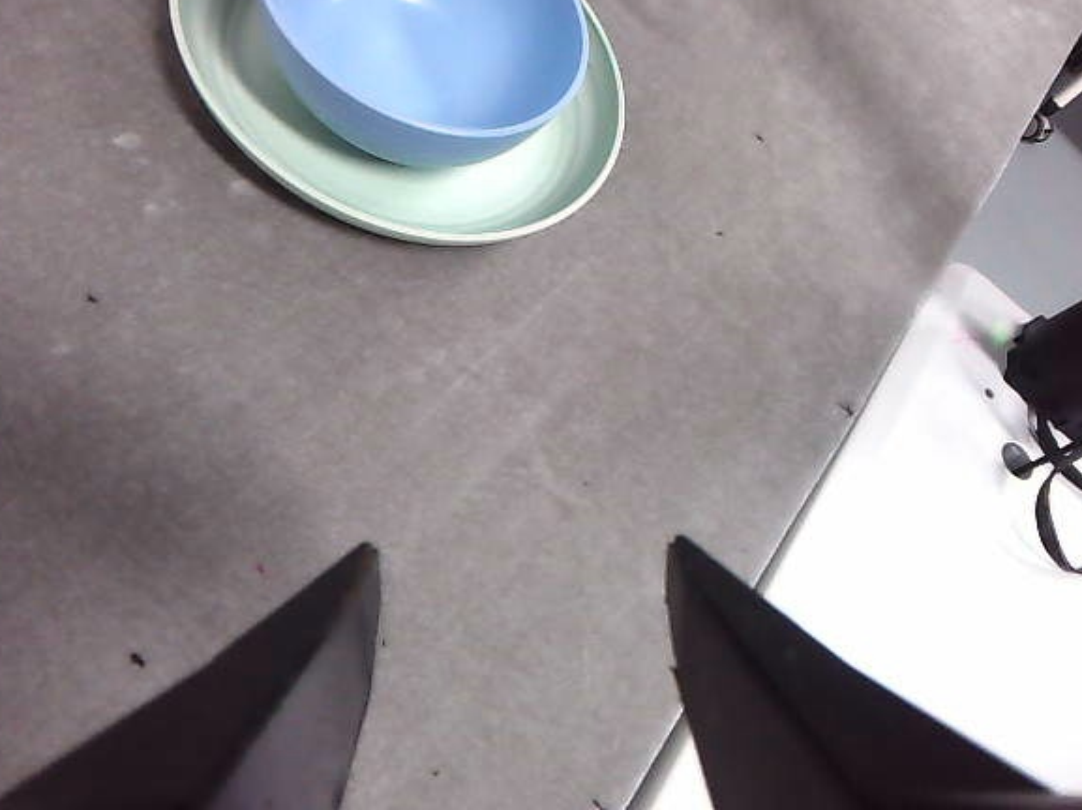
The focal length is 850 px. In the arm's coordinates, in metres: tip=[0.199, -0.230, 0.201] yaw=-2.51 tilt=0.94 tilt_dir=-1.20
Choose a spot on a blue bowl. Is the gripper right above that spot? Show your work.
Blue bowl: at (430, 27)
Going straight down, the gripper lands at: (343, 732)
Offset right in the image ≈ 0.005 m
Offset up in the image ≈ 0.303 m
Image right, in the arm's axes = (cos(yaw), sin(yaw)) = (cos(-2.51), sin(-2.51)) = (-0.807, -0.590)
Image up, in the arm's axes = (-sin(yaw), cos(yaw)) = (0.590, -0.807)
Move = offset right * image right + offset up * image up = 0.005 * (-0.807, -0.590) + 0.303 * (0.590, -0.807) = (0.175, -0.247) m
Goal = tip + move = (0.199, -0.230) + (0.175, -0.247) = (0.374, -0.477) m
Distance to move = sqrt(0.175^2 + (-0.247)^2) = 0.303 m
Lined up (within 0.02 m)? 0.303 >= 0.02, so no
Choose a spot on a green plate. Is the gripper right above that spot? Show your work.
Green plate: at (525, 190)
Going straight down, the gripper lands at: (343, 732)
Offset right in the image ≈ 0.056 m
Offset up in the image ≈ 0.227 m
Image right, in the arm's axes = (cos(yaw), sin(yaw)) = (cos(-2.51), sin(-2.51)) = (-0.807, -0.590)
Image up, in the arm's axes = (-sin(yaw), cos(yaw)) = (0.590, -0.807)
Move = offset right * image right + offset up * image up = 0.056 * (-0.807, -0.590) + 0.227 * (0.590, -0.807) = (0.089, -0.216) m
Goal = tip + move = (0.199, -0.230) + (0.089, -0.216) = (0.288, -0.446) m
Distance to move = sqrt(0.089^2 + (-0.216)^2) = 0.234 m
Lined up (within 0.02 m)? 0.234 >= 0.02, so no
